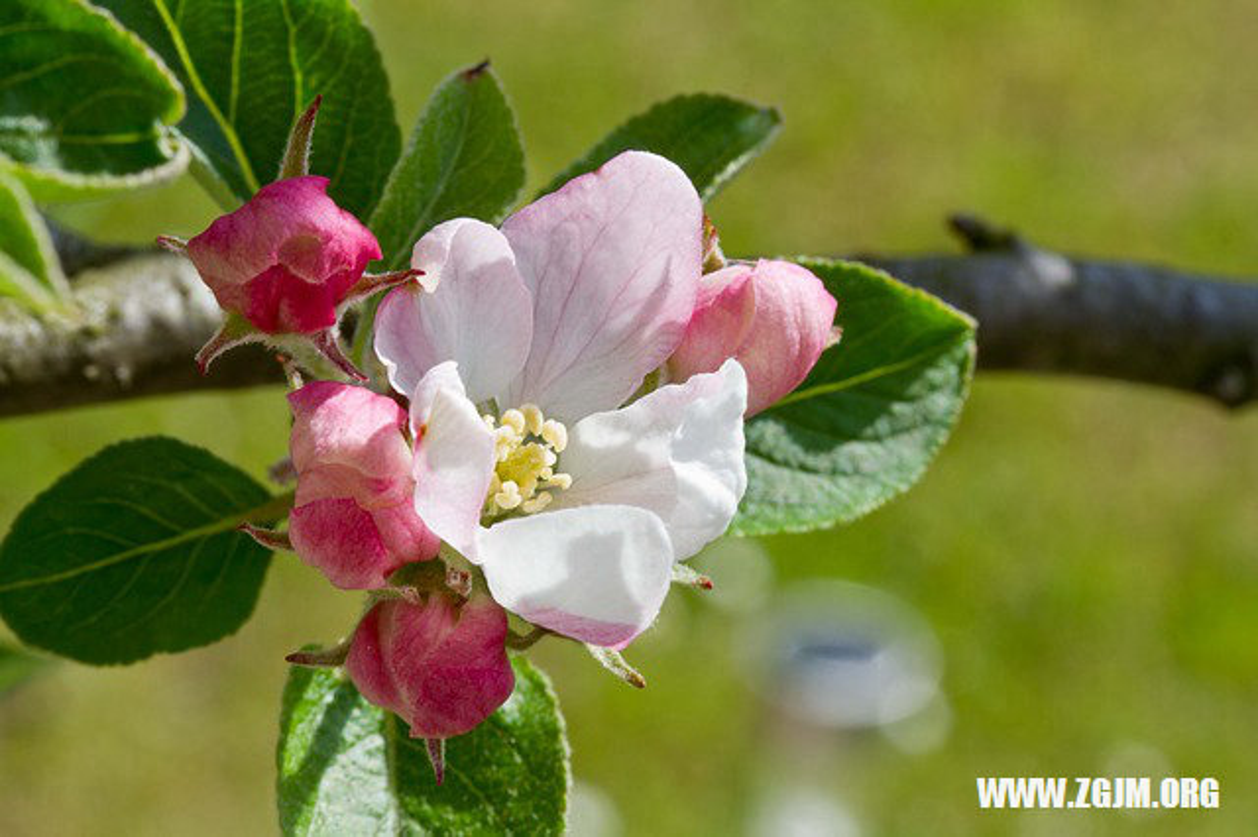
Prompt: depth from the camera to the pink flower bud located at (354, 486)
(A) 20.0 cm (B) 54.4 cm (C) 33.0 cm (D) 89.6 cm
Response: A

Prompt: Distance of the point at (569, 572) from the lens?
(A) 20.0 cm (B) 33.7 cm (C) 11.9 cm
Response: A

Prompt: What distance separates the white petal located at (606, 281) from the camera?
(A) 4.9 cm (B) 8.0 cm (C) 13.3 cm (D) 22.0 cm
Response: D

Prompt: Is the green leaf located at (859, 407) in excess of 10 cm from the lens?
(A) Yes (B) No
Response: A

